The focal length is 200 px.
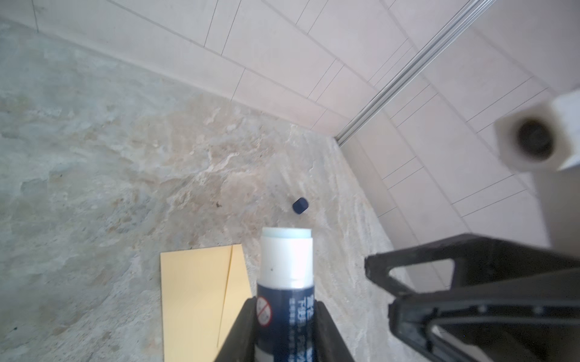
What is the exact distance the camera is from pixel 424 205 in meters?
0.603

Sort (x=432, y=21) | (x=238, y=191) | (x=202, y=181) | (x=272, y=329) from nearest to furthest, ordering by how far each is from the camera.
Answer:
1. (x=272, y=329)
2. (x=202, y=181)
3. (x=238, y=191)
4. (x=432, y=21)

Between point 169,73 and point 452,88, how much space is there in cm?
72.6

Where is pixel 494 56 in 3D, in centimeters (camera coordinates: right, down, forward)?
(52.7, -31.4, 50.0)

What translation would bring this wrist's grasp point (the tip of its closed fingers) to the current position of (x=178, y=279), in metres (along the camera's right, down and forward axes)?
(-0.121, 0.046, 0.149)

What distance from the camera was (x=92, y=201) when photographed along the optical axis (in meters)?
0.235

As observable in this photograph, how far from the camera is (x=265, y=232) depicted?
8.6cm

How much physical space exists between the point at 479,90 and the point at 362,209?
0.404 metres

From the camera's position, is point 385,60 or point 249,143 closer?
point 249,143

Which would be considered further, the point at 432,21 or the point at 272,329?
the point at 432,21

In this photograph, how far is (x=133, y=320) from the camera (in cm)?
20.4

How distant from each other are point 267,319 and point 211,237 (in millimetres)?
238

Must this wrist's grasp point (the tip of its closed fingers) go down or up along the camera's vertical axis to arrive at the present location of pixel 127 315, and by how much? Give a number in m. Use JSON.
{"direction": "down", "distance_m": 0.065}

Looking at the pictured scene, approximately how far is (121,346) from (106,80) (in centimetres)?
36.1

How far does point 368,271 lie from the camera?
0.145m

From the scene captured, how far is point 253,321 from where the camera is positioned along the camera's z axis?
78mm

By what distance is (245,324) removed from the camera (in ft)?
0.248

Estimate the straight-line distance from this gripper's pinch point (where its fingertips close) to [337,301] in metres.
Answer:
0.326

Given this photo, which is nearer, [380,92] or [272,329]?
[272,329]

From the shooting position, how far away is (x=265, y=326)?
0.076 meters

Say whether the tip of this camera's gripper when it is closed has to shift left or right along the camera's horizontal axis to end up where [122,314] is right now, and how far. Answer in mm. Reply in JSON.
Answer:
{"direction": "left", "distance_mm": 156}

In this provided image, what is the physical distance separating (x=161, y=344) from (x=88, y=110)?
30.8 cm

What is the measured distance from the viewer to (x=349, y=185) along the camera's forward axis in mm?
637

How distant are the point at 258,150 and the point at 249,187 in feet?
0.357

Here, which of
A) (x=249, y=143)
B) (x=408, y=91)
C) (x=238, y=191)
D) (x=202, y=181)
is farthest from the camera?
(x=408, y=91)

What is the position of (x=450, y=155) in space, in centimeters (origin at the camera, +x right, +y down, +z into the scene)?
(47.2, -9.7, 55.9)

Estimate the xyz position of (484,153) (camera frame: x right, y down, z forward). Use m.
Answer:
(0.515, -0.094, 0.508)
